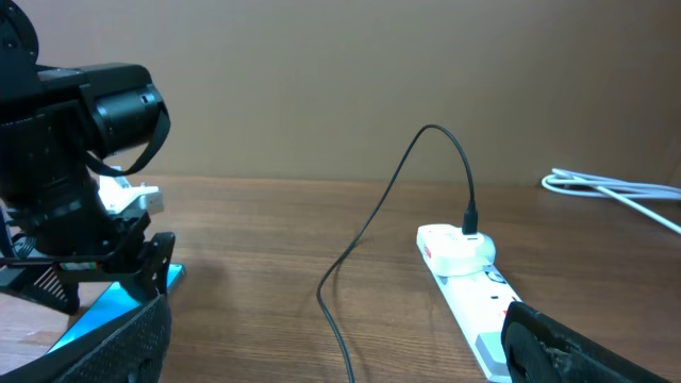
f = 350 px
closest to cam between the spot at (226, 300) and the spot at (259, 207)?
Answer: the spot at (226, 300)
how far past the spot at (227, 311) is the spot at (254, 93), depth-wise
(in centimeters)
Answer: about 24.9 cm
what's the real distance the spot at (445, 288) to the spot at (259, 207)
(in centimeters)
Answer: about 30.9 cm
Report the point-to-point distance between the spot at (254, 93) and the spot at (226, 300). (in centimeters)
Answer: about 37.0 cm
How much more distant from the viewpoint is the spot at (614, 96) than the spot at (445, 288), in centimeters?
Answer: about 18.4 cm
How far away from the viewer does the spot at (615, 301) sit, in centimeters?
Answer: about 36.0 cm
Judging from the image, how far is the spot at (227, 311) from the spot at (615, 301), in centimeters?
Answer: about 40.5 cm
